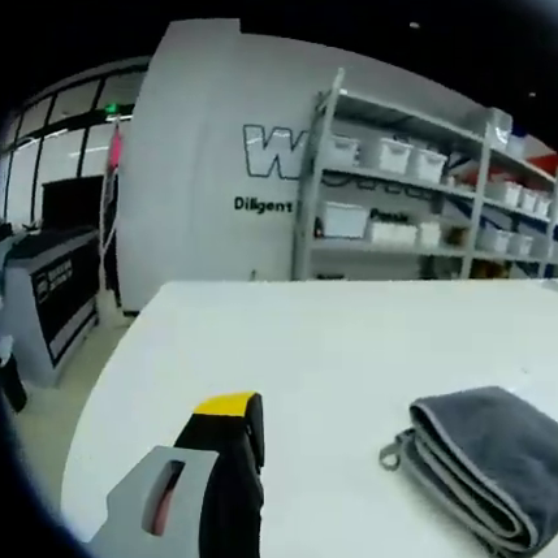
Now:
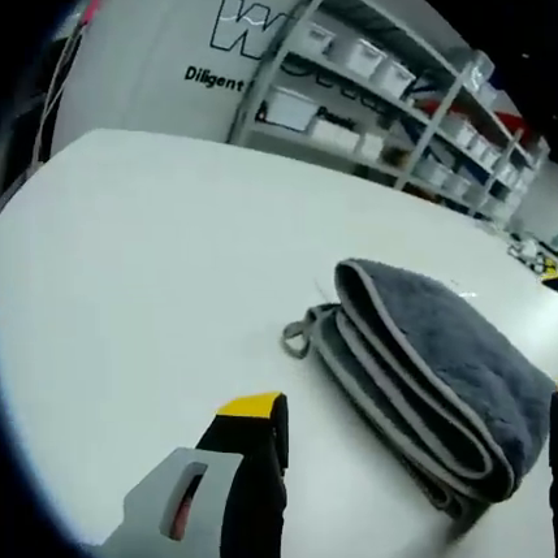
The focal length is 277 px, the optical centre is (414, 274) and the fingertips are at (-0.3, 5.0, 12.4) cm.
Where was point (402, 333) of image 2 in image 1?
[459, 448]
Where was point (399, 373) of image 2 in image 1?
[459, 476]
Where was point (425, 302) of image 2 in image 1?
[482, 416]
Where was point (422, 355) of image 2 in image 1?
[473, 461]
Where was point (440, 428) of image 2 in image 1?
[488, 508]
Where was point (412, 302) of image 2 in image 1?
[470, 420]
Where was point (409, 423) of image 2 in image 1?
[468, 507]
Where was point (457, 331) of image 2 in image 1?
[507, 432]
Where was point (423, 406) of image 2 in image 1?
[476, 496]
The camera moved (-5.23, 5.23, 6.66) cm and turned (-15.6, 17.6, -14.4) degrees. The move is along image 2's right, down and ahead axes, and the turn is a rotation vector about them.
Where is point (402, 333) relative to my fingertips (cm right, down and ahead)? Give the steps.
Match in image 1: (459, 448)
Lens distortion: significant, but it mostly cancels in the depth
With the camera's turn undone = (459, 448) rotated by (15.6, -17.6, 14.4) degrees = (342, 353)
Disparity in x = 342 - 402 = -60 px
Pixels from centre = 342 - 414 = -72 px
Depth = (focal length * move right - pixels from centre * move ahead) / disparity = (277 * (-5.23) - (-72) * 6.66) / (-60) = (-1448.71 - (-479.52)) / (-60) = -969.19 / (-60) = 16.2 cm
Right of the camera = (x - centre x) * depth / focal length = (402 - 414) * 16.2 / 277 = -0.7 cm
Down from the camera = (y - centre y) * depth / focal length = (333 - 274) * 16.2 / 277 = 3.5 cm
Offset = (right, down, depth) - fingertips = (-0.7, 3.5, 16.2) - (-0.3, 5.0, 12.4) = (-0.4, -1.5, 3.8) cm
Is that point where the fingertips would close? no
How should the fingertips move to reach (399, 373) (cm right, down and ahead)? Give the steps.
Match in image 1: (459, 476)
Lens distortion: significant, but it mostly cancels in the depth
With the camera's turn undone = (459, 476) rotated by (15.6, -17.6, 14.4) degrees = (336, 375)
Disparity in x = 336 - 399 = -63 px
Pixels from centre = 336 - 414 = -78 px
Depth = (focal length * move right - pixels from centre * move ahead) / disparity = (277 * (-5.23) - (-78) * 6.66) / (-63) = (-1448.71 - (-519.48)) / (-63) = -929.23 / (-63) = 14.7 cm
Right of the camera ~ -0.8 cm
Down from the camera ~ 5.6 cm
Offset = (right, down, depth) - fingertips = (-0.8, 5.6, 14.7) - (-0.3, 5.0, 12.4) = (-0.5, 0.6, 2.3) cm
Is that point where the fingertips would close? no
